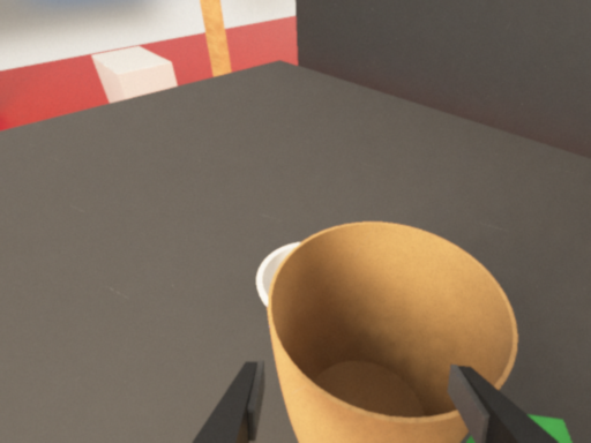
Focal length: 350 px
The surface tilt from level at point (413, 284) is 88°.
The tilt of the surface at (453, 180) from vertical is 90°.
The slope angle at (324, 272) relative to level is 89°.
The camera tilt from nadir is 51°.
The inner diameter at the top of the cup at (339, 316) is 0.089m.
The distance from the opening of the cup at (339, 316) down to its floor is 0.115m.
